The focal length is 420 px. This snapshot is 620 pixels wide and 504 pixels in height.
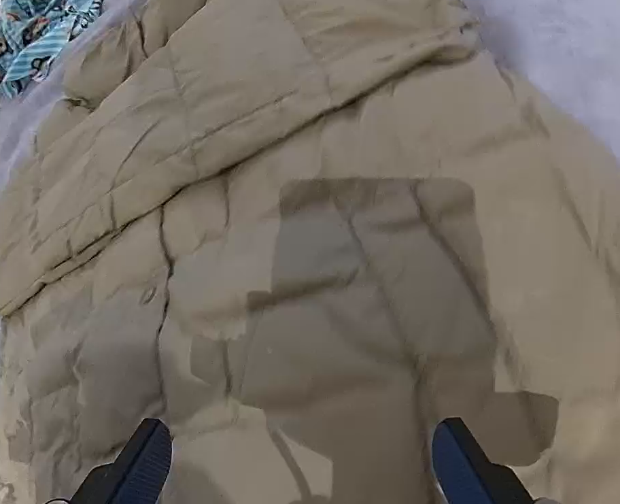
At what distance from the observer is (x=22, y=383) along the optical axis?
1.035 feet

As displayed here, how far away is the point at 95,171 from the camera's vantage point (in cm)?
32.3

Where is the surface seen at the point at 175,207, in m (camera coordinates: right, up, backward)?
(-0.094, 0.033, -0.286)

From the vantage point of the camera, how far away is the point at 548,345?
140mm

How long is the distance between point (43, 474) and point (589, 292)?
386mm

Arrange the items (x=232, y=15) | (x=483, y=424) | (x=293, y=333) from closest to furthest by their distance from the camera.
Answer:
(x=483, y=424)
(x=293, y=333)
(x=232, y=15)

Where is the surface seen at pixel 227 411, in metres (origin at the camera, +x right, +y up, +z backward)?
(-0.042, -0.080, -0.198)

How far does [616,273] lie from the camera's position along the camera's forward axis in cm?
13.6

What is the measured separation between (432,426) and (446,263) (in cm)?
6.9

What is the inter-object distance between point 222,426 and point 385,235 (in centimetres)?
12.4

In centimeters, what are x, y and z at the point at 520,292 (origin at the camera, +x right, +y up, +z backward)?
(8.5, -1.4, -15.4)

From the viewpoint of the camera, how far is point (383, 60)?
0.719 ft

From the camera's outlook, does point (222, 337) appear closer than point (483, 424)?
No

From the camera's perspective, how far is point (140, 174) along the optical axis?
291mm

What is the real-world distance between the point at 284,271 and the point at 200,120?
0.129 meters

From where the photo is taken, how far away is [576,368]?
0.131m

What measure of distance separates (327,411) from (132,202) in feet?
0.705

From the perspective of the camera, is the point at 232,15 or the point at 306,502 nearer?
the point at 306,502

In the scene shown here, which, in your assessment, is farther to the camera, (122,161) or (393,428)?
(122,161)

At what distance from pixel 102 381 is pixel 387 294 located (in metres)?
0.202

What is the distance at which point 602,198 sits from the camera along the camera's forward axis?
0.149m

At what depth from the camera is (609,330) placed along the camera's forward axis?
0.129 m

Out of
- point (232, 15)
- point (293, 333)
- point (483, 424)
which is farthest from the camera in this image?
point (232, 15)
